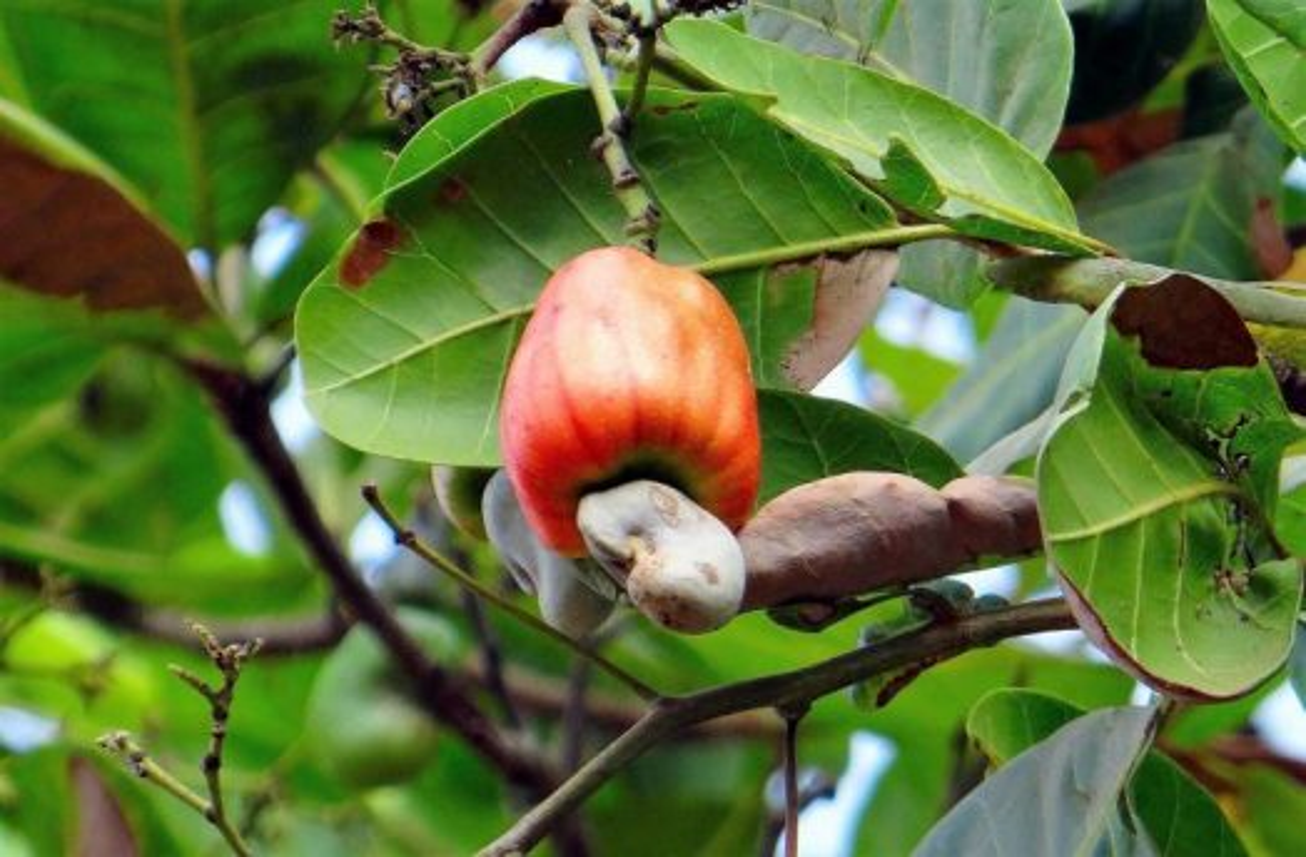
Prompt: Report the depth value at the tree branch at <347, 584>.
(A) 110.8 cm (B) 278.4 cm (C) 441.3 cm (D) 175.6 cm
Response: A

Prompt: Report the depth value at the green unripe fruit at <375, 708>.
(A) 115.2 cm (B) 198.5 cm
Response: A

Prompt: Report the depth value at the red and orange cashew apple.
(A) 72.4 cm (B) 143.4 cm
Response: A

